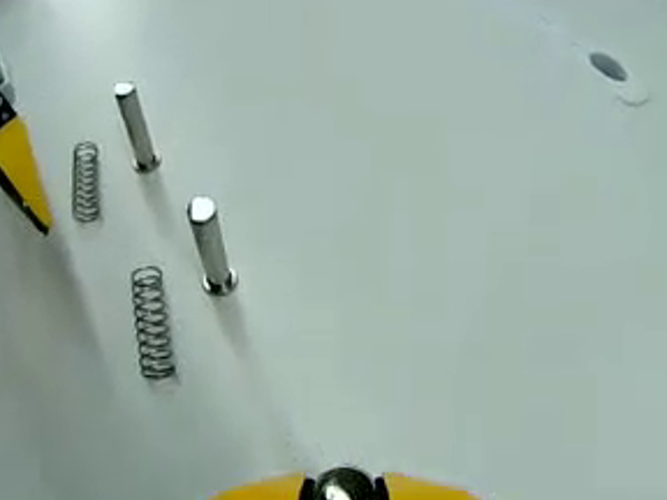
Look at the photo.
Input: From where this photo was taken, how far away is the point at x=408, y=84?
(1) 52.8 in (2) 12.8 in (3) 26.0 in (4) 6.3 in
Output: (2) 12.8 in
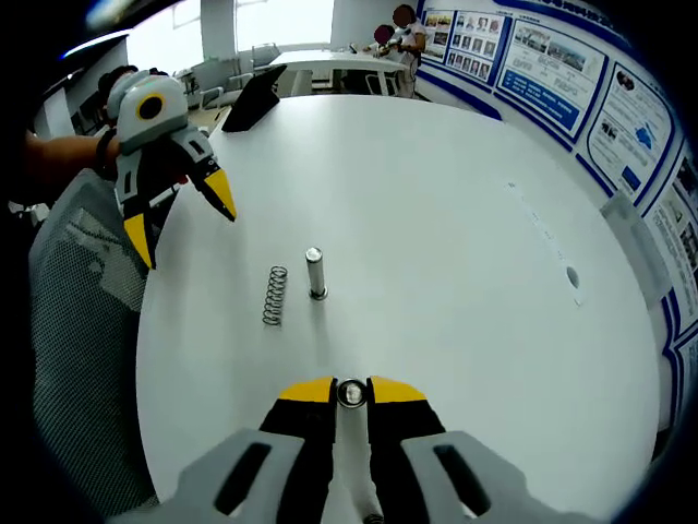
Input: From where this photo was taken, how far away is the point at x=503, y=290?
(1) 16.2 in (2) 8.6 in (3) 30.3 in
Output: (2) 8.6 in
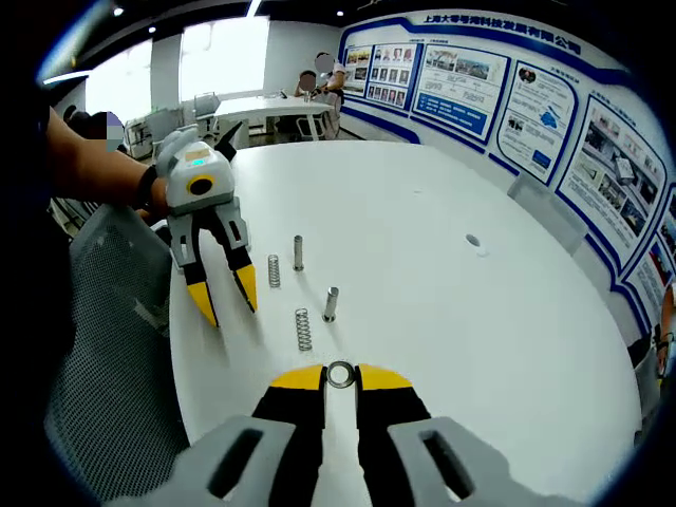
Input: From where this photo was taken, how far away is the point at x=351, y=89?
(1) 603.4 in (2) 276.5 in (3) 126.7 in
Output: (3) 126.7 in
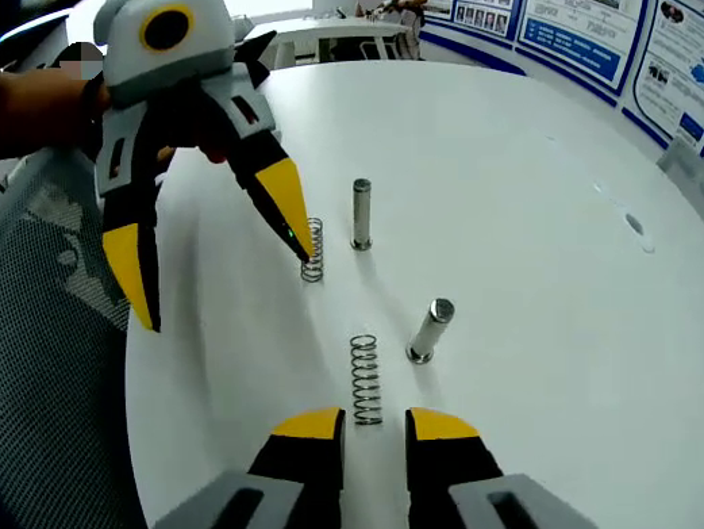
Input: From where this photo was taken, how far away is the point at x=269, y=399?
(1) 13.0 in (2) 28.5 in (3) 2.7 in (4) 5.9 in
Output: (4) 5.9 in
